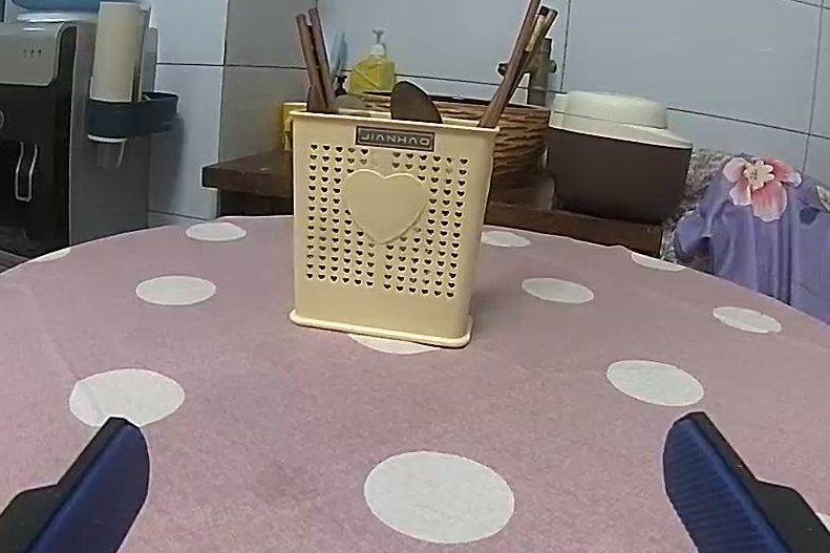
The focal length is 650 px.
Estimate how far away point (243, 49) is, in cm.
119.8
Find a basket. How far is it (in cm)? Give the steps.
Position in the image: (384, 247)
Edge pixels: (294, 215), (478, 238)
Span in pixels = √((478 - 294)² + (238 - 215)²) = 185 px
True span ≈ 12.9 cm
Distance = focal length · true span / span in pixels = 650 · 12.9 / 185 = 45.3 cm
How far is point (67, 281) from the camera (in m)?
0.502
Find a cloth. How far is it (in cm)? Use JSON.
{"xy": [384, 550], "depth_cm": 24.1}
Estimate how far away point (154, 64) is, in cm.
117.6
